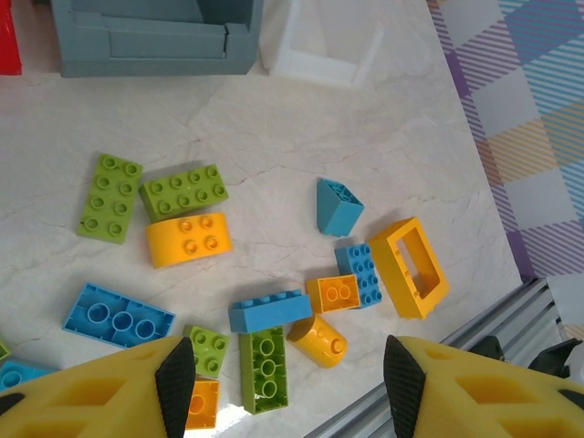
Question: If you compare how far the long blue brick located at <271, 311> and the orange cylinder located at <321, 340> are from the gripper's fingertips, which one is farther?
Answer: The orange cylinder

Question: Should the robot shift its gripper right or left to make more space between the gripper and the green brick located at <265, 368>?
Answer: Right

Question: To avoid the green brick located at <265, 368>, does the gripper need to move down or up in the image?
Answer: Up

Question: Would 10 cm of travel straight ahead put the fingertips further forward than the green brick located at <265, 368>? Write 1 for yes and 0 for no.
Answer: 0

